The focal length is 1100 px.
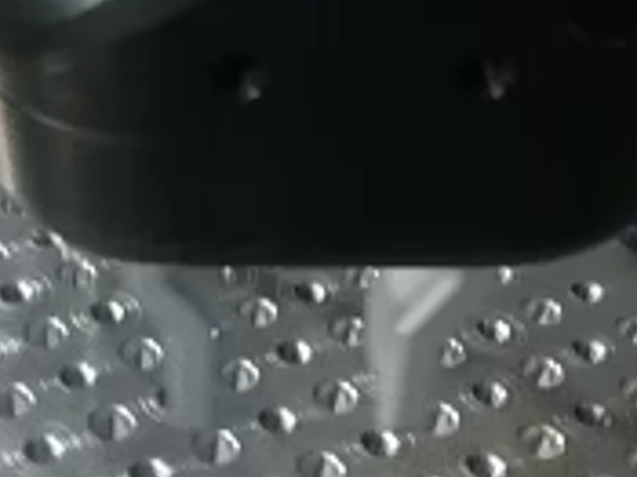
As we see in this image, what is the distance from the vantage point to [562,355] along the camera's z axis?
23.6 centimetres

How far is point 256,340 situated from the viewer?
0.226m

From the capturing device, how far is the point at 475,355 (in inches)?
9.15

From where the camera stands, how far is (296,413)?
0.693 ft

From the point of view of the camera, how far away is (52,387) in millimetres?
207

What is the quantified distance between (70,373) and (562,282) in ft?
0.372

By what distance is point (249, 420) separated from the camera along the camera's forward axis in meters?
0.208

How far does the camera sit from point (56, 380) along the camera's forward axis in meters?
0.209

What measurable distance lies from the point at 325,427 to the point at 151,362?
38 millimetres

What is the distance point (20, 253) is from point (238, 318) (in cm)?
5.1

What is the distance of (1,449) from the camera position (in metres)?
0.193

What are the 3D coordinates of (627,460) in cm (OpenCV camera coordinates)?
(5.9, 4.3, 21.5)

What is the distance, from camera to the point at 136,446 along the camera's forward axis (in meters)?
0.198

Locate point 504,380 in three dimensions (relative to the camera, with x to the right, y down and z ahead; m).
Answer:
(0.038, 0.029, 0.227)

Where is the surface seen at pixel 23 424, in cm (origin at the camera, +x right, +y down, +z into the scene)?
(-5.4, 3.4, 19.8)

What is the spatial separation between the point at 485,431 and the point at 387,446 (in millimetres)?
20
